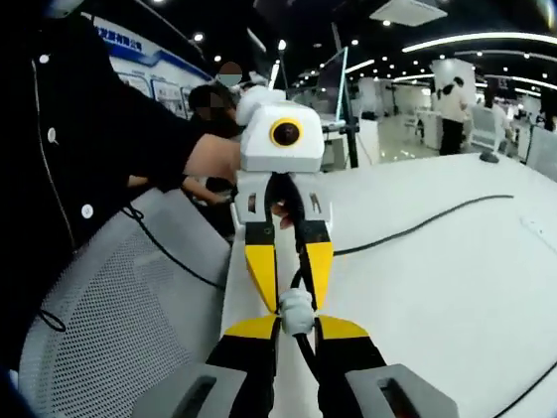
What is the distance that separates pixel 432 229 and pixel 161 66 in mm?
3327

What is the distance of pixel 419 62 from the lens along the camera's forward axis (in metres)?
3.493

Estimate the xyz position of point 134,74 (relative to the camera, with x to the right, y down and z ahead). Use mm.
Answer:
(-1717, -1586, 1657)

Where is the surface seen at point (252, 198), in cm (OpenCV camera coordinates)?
(-2.3, -1.0, 18.7)

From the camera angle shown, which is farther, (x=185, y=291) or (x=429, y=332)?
(x=185, y=291)

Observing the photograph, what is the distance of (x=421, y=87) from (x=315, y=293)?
19.356 feet

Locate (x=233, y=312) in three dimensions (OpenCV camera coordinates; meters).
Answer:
(-0.058, 0.130, 0.239)

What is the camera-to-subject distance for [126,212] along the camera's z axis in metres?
0.233

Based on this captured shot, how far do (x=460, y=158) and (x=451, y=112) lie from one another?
2877mm

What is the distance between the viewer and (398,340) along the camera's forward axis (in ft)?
0.496

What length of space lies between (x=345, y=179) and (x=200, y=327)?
1.623 feet

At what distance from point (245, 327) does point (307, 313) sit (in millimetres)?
38

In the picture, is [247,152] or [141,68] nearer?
[247,152]

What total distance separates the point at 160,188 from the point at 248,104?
0.215 m

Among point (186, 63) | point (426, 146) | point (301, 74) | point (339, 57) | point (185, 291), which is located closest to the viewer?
point (185, 291)

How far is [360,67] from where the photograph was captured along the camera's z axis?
421.5 centimetres

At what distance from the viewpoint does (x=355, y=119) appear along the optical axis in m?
0.684

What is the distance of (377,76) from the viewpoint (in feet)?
14.172

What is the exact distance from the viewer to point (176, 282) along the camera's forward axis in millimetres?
243

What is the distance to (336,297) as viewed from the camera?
0.227 metres

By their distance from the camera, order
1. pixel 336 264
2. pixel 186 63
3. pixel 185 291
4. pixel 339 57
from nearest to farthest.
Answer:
pixel 185 291
pixel 336 264
pixel 339 57
pixel 186 63

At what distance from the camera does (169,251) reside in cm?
26.4

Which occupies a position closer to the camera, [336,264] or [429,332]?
[429,332]
